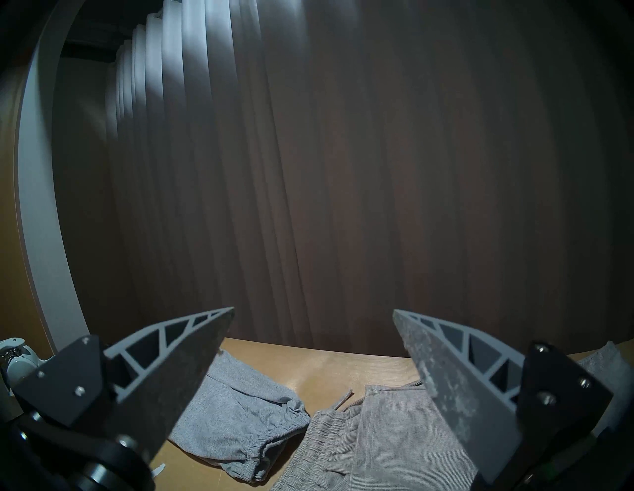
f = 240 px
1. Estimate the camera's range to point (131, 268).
About 189.1 centimetres.
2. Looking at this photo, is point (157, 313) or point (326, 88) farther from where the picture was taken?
My answer is point (157, 313).
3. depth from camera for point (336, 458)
It's 24.5 centimetres away.
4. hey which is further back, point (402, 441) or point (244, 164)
I'd go with point (244, 164).
